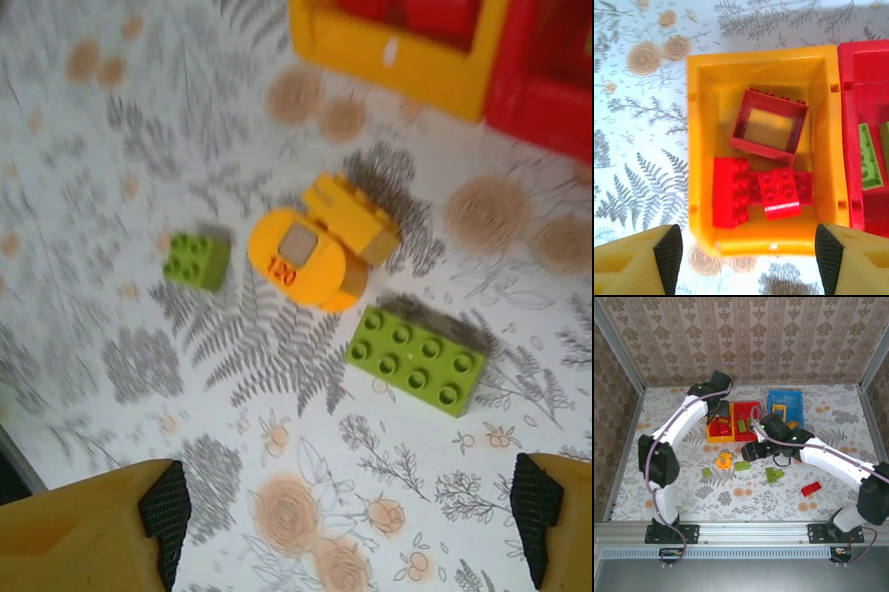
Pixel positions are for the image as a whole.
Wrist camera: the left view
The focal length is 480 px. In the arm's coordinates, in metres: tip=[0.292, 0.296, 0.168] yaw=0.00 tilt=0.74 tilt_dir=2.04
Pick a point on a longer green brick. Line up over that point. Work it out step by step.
Longer green brick: at (415, 355)
Where the gripper would land: (469, 425)
Offset right in the picture ≈ -0.020 m
Offset up in the picture ≈ 0.034 m
Picture right, in the arm's axes = (cos(yaw), sin(yaw)) = (cos(0.00), sin(0.00)) = (1.000, 0.000)
Picture up, in the arm's axes = (-sin(yaw), cos(yaw)) = (0.000, 1.000)
Move = offset right × picture right + offset up × picture up = -0.020 × (1.000, 0.000) + 0.034 × (0.000, 1.000) = (-0.020, 0.034) m
Target = tip + move = (0.292, 0.296) + (-0.020, 0.034) = (0.272, 0.330) m
Distance to move = √((-0.020)² + 0.034²) = 0.039 m
Lined up before moving (within 0.02 m)? 0.039 ≥ 0.02, so no
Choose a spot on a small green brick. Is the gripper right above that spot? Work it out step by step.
Small green brick: at (196, 261)
Where the gripper would land: (469, 425)
Offset right in the picture ≈ -0.152 m
Offset up in the picture ≈ 0.098 m
Picture right, in the arm's axes = (cos(yaw), sin(yaw)) = (cos(0.00), sin(0.00)) = (1.000, 0.000)
Picture up, in the arm's axes = (-sin(yaw), cos(yaw)) = (0.000, 1.000)
Move = offset right × picture right + offset up × picture up = -0.152 × (1.000, 0.000) + 0.098 × (0.000, 1.000) = (-0.152, 0.098) m
Target = tip + move = (0.292, 0.296) + (-0.152, 0.098) = (0.140, 0.394) m
Distance to move = √((-0.152)² + 0.098²) = 0.181 m
Lined up (within 0.02 m)? 0.181 ≥ 0.02, so no
